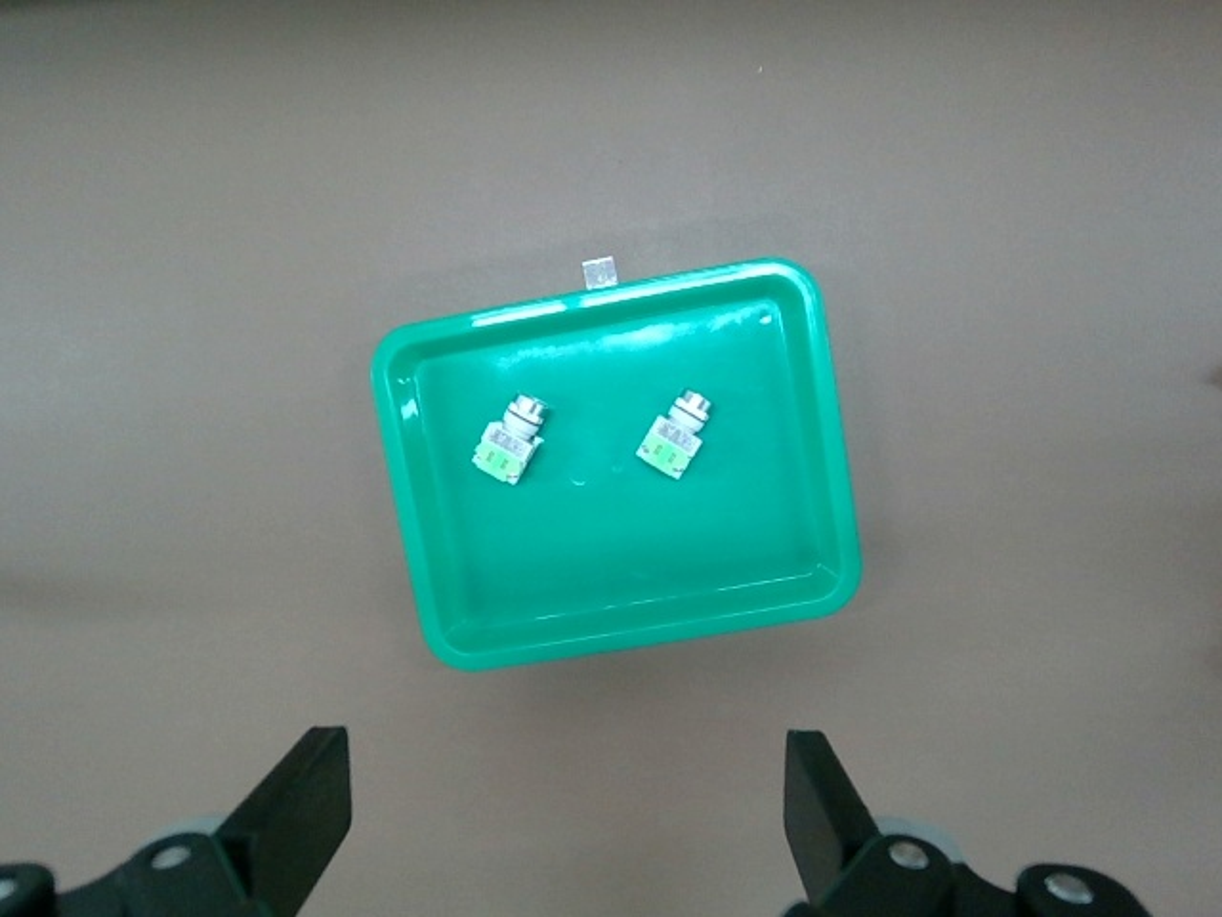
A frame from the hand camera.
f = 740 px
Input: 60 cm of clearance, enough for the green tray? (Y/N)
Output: Y
